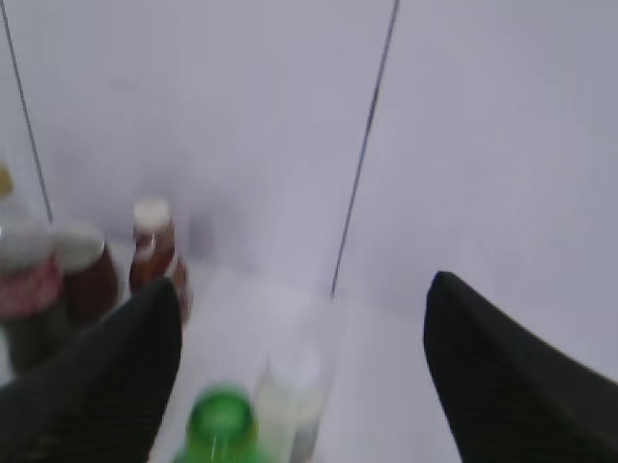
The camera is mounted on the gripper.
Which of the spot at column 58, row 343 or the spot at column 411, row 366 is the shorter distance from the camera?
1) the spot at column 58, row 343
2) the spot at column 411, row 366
1) the spot at column 58, row 343

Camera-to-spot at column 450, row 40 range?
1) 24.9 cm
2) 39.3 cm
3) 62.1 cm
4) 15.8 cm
2) 39.3 cm

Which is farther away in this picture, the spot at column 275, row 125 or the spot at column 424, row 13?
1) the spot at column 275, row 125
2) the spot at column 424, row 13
1) the spot at column 275, row 125

